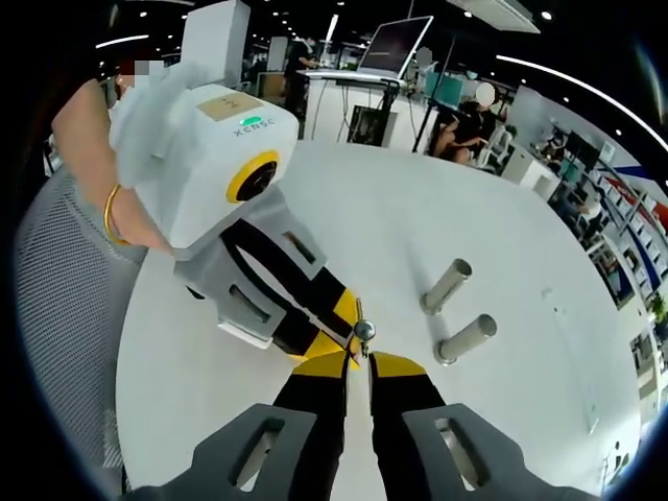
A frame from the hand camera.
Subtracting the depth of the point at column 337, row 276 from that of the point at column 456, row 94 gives 97.1 cm.
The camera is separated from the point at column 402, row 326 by 19.6 cm.
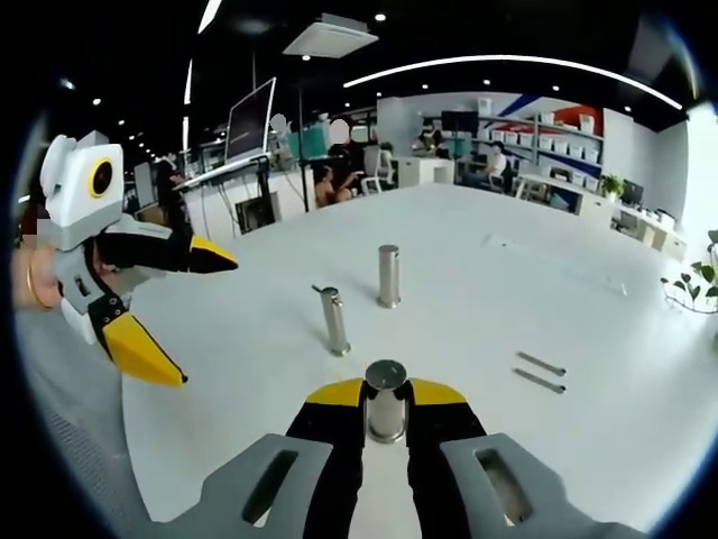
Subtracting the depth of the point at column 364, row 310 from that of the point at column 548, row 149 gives 297.9 cm.
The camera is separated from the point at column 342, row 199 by 223.4 cm.
